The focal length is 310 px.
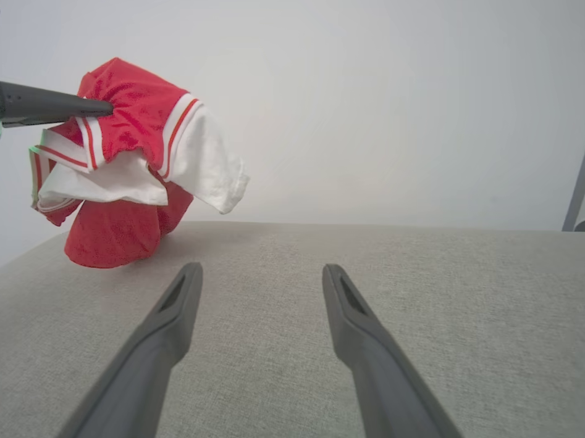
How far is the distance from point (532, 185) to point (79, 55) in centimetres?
85.9

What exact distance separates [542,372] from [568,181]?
1.389 feet

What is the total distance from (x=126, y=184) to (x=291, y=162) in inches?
13.61

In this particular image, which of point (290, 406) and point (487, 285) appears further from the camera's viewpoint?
point (487, 285)

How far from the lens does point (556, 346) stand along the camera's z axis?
0.673ft

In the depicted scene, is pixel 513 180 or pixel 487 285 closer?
pixel 487 285

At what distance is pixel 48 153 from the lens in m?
0.240

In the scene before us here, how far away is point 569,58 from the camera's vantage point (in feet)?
1.387

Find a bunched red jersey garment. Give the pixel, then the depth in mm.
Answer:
(134, 120), 263 mm

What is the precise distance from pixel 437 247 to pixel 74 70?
0.748 metres

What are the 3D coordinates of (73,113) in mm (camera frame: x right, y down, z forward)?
(-188, -91, 239)

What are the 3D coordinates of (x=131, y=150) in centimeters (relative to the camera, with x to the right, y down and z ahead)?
(-14.7, -6.3, 26.3)

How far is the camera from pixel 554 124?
459 millimetres

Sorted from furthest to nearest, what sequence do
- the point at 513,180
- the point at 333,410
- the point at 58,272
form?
1. the point at 513,180
2. the point at 58,272
3. the point at 333,410

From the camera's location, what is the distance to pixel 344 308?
0.287 ft

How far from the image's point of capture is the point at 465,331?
0.730 feet

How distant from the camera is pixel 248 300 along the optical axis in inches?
10.78

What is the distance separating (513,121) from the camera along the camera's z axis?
469 mm
